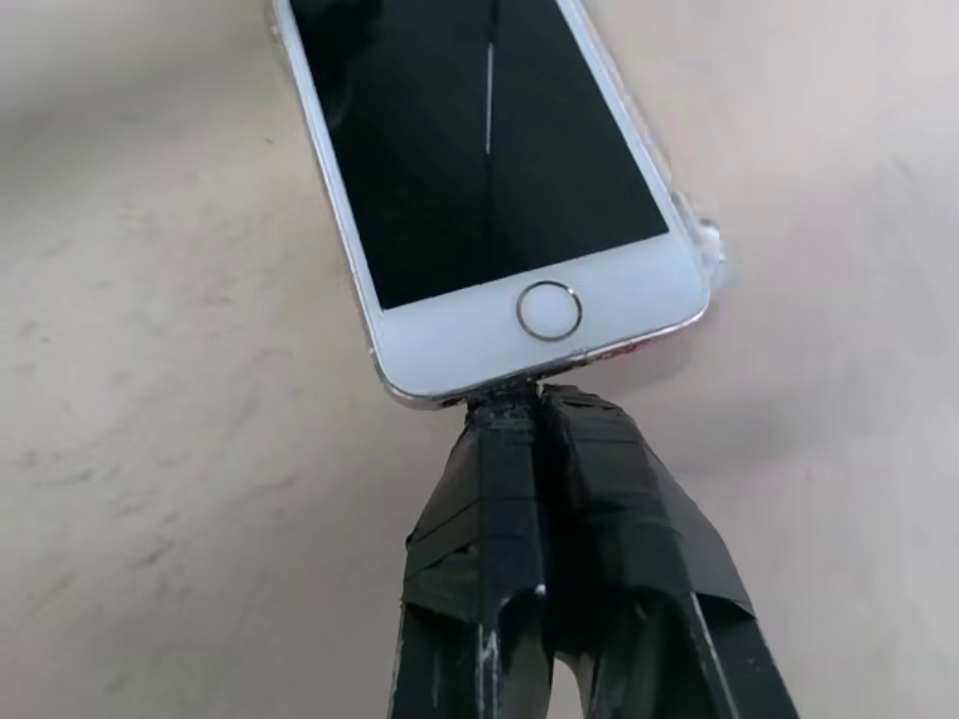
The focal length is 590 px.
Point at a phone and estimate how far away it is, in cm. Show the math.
Location: (555, 265)
Edge pixels: (334, 210), (632, 123)
Apparent span = √((632 - 334)² + (210 - 123)²) = 310 px
Physical span ≈ 5.8 cm
Depth = focal length × physical span / apparent span = 590 × 5.8 / 310 = 11.0 cm
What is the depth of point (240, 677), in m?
0.10
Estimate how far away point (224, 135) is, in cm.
11.9
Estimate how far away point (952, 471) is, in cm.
11.7
